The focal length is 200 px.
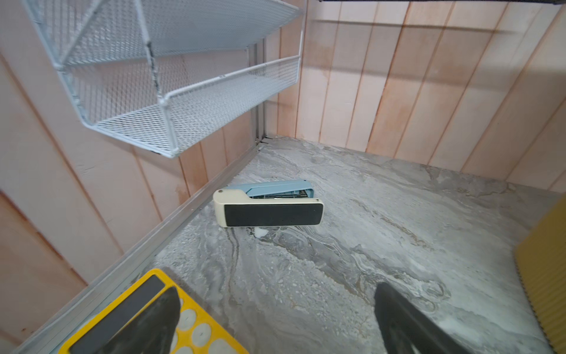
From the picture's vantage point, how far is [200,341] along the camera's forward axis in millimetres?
169

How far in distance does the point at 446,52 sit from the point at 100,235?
0.622 metres

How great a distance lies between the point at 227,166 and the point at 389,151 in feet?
1.283

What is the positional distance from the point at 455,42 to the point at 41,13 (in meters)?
0.548

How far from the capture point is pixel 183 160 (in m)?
0.362

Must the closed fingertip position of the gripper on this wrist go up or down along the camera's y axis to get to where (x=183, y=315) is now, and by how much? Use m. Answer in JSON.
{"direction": "down", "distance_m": 0.063}

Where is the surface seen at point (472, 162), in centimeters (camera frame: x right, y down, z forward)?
(41.6, -4.1, 42.3)

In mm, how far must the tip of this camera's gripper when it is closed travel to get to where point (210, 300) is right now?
147

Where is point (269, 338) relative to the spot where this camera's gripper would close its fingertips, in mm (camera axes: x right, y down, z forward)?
(-7, 84, 89)

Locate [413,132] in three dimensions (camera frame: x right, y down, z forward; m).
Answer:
(0.301, -0.104, 0.439)

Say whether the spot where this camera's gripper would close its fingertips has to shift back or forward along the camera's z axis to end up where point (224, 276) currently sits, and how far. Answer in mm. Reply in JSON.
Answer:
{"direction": "forward", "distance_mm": 133}

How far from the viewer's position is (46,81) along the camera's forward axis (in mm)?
185

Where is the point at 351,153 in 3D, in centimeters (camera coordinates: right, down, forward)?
(17.1, -6.2, 45.6)

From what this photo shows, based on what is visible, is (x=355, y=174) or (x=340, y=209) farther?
(x=355, y=174)

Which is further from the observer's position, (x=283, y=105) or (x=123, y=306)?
(x=283, y=105)

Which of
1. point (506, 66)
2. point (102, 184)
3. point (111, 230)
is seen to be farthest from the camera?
point (506, 66)

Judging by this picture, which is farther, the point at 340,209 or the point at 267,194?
the point at 340,209

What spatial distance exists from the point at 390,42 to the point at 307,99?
0.625 ft

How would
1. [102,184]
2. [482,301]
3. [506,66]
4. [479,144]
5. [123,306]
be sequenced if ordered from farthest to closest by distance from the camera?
[479,144], [506,66], [102,184], [482,301], [123,306]

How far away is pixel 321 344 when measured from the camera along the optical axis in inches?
7.10

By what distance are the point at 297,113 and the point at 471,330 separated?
18.42 inches

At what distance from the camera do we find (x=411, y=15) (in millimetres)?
357

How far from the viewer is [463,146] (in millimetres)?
417

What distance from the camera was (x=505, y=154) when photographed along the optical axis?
39.7 centimetres

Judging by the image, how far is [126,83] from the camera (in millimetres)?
219

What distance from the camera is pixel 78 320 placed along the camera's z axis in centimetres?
22.8

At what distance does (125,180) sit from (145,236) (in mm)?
97
